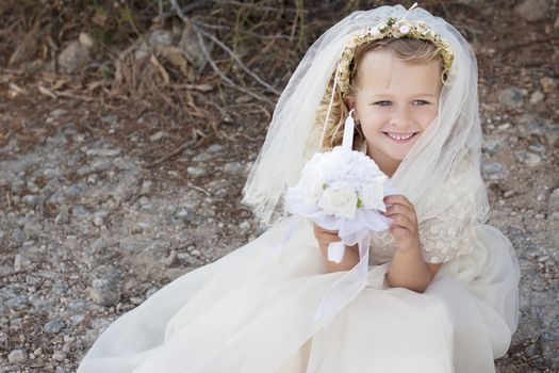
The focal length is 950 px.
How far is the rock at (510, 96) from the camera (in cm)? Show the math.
Edge pixels: (497, 94), (527, 94)
Physical size: about 14.8 cm
Size in the image = 527 - 497 = 30 px
Depth = focal length * physical size / size in the image = 950 * 14.8 / 30 = 468.7 cm
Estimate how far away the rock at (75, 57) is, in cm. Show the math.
Edge pixels: (61, 70), (86, 46)
Physical size: about 19.2 cm
Size in the image = sqrt((86 - 61)^2 + (70 - 46)^2) = 35 px
Depth = focal length * physical size / size in the image = 950 * 19.2 / 35 = 521.1 cm
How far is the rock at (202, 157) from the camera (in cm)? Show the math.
Edge pixels: (193, 161), (211, 154)
Physical size: about 9.7 cm
Size in the image = sqrt((211 - 193)^2 + (161 - 154)^2) = 19 px
Depth = focal length * physical size / size in the image = 950 * 9.7 / 19 = 485.0 cm
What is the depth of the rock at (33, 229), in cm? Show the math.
Edge pixels: (23, 228), (41, 228)
Physical size: about 8.2 cm
Size in the image = 41 - 23 = 18 px
Depth = focal length * physical size / size in the image = 950 * 8.2 / 18 = 432.8 cm
